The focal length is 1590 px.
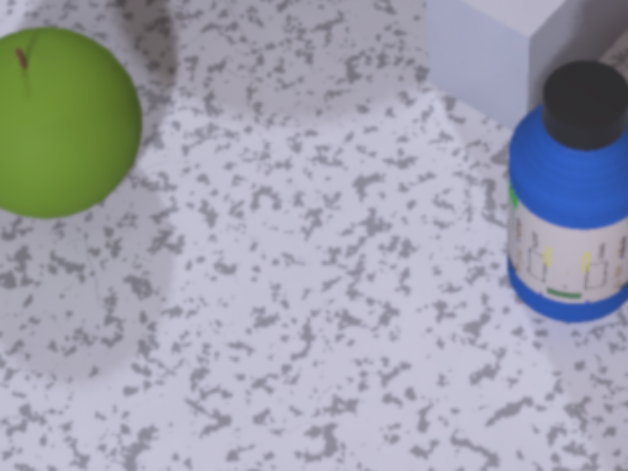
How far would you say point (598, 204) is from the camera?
558 mm

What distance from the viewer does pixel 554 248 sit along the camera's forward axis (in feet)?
1.911

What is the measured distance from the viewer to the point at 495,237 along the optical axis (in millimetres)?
649

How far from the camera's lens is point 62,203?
0.636 metres

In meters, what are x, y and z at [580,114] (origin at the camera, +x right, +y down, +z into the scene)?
(0.091, -0.041, 0.540)

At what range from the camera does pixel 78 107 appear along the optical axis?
62.1cm

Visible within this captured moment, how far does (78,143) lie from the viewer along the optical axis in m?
0.622

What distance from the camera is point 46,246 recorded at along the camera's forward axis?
0.666 metres

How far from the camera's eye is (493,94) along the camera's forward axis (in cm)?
66.6

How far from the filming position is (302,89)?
70.0 cm
